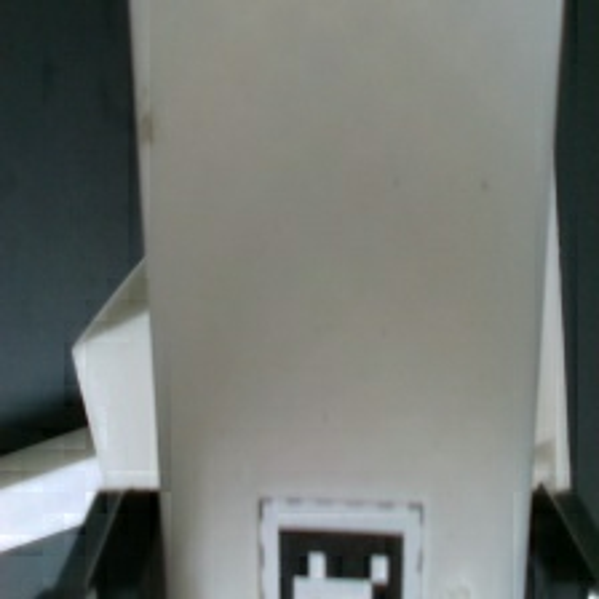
Question: How far apart are pixel 60,517 and pixel 94,108 in real space, point to point, in inches? Tell me briefly.
Answer: About 5.5 inches, straight-line.

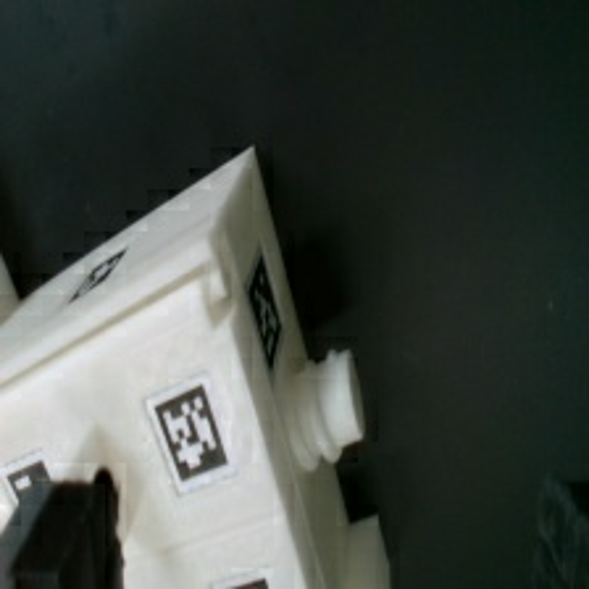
Question: How far apart are pixel 98,387 and pixel 448,432 in real space, point to point, in inches? Tell me briefly.
Answer: About 5.9 inches, straight-line.

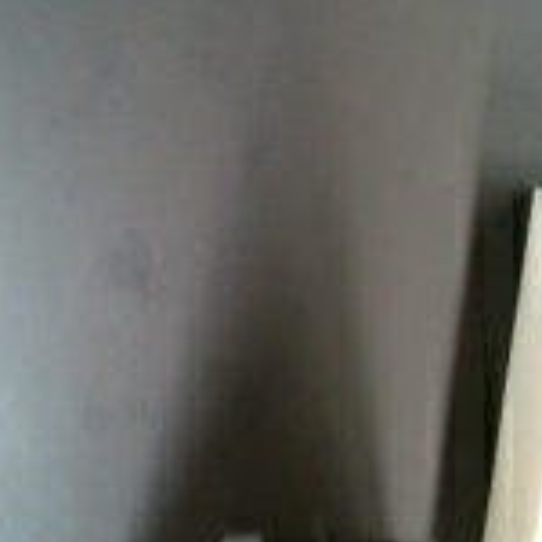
Question: How far apart are pixel 363,431 and pixel 251,110 in real space, point to point, in inches? Tell me briefly.
Answer: About 2.8 inches, straight-line.

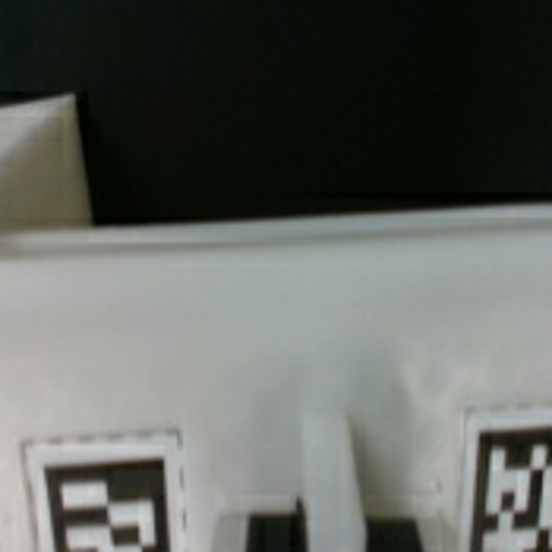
Question: How far apart are pixel 111,36 and pixel 399,367 in real space, point to point, in inches? Tell me briefly.
Answer: About 3.3 inches, straight-line.

